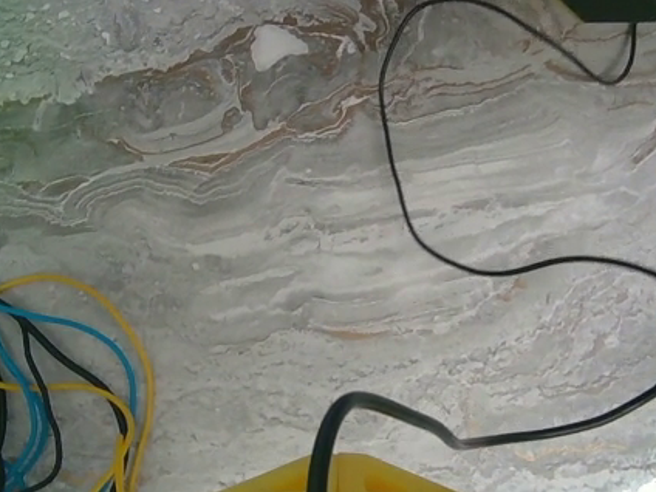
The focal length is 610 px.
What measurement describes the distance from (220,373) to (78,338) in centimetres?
5.1

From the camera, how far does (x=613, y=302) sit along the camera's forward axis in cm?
21.7

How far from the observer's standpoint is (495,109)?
0.231 m

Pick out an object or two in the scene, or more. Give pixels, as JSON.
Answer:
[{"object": "black cable", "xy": [396, 180]}]

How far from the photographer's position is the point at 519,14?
239mm

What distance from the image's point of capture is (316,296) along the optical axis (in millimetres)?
215

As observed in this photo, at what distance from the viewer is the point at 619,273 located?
0.219 metres

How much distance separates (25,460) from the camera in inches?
7.84

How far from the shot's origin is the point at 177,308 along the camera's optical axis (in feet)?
0.696

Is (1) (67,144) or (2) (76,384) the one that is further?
(1) (67,144)

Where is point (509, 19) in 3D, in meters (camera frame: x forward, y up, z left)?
(0.239, 0.089, -0.071)

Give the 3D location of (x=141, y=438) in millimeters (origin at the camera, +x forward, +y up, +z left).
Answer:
(201, -64, 62)

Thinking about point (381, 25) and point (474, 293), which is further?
point (381, 25)

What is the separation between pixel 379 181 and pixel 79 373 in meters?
0.124

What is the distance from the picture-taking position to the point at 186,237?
21.7 centimetres

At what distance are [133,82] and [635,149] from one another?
19.1 cm

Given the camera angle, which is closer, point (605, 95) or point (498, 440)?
point (498, 440)

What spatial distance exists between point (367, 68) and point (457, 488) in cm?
15.5
